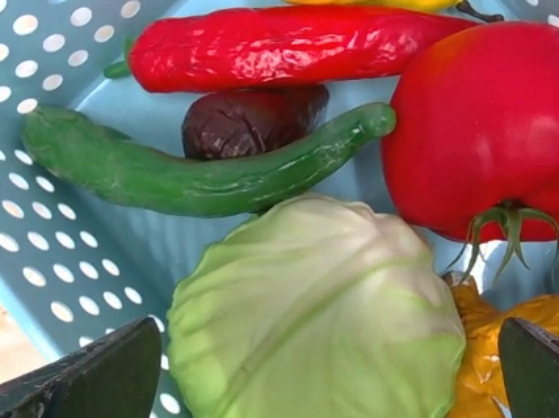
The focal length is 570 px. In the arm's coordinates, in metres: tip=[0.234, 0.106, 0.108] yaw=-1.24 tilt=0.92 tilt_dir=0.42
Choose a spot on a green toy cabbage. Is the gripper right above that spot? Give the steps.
Green toy cabbage: at (314, 328)
Going straight down, the gripper lands at: (334, 325)
Error right in the image ≈ -0.006 m
Error up in the image ≈ -0.001 m
Image right, in the arm's axes = (cos(yaw), sin(yaw)) = (cos(-1.24), sin(-1.24)) = (0.325, -0.946)
Image up, in the arm's axes = (-sin(yaw), cos(yaw)) = (0.946, 0.325)
Move = error right · image right + error up · image up = -0.006 · (0.325, -0.946) + (-0.001) · (0.946, 0.325) = (-0.003, 0.005) m
New position = tip + move = (0.234, 0.106) + (-0.003, 0.005) = (0.231, 0.111) m
Distance to move = √((-0.003)² + 0.005²) = 0.006 m
Lined up (within 0.02 m)? 0.006 < 0.02, so yes
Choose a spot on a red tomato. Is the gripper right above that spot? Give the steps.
Red tomato: at (512, 138)
Going straight down, the gripper lands at: (334, 325)
Error right in the image ≈ 0.050 m
Error up in the image ≈ 0.053 m
Image right, in the arm's axes = (cos(yaw), sin(yaw)) = (cos(-1.24), sin(-1.24)) = (0.325, -0.946)
Image up, in the arm's axes = (-sin(yaw), cos(yaw)) = (0.946, 0.325)
Move = error right · image right + error up · image up = 0.050 · (0.325, -0.946) + 0.053 · (0.946, 0.325) = (0.066, -0.030) m
New position = tip + move = (0.234, 0.106) + (0.066, -0.030) = (0.300, 0.076) m
Distance to move = √(0.066² + (-0.030)²) = 0.072 m
Lined up (within 0.02 m)? 0.072 ≥ 0.02, so no
